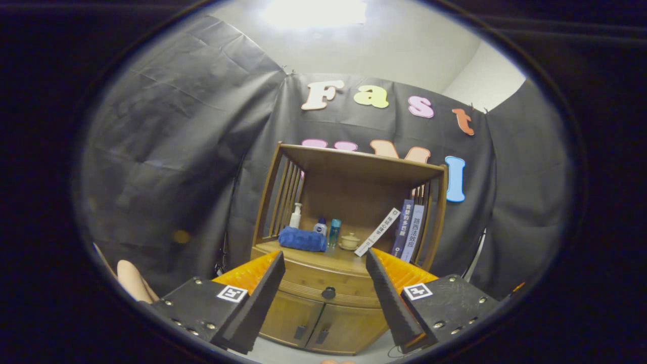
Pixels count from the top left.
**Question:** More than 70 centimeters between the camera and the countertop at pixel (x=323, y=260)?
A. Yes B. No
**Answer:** B

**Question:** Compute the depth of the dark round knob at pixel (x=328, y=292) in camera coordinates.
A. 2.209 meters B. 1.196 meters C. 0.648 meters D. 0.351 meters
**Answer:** D

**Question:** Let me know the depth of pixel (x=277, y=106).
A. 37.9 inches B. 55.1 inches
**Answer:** A

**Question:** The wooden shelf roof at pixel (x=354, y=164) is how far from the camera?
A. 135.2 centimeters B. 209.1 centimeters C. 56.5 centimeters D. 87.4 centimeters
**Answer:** C

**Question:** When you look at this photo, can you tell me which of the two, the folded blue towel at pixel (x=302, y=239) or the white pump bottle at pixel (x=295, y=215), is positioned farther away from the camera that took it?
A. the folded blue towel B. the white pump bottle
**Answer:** B

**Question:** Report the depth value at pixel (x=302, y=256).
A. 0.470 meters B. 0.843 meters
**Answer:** A

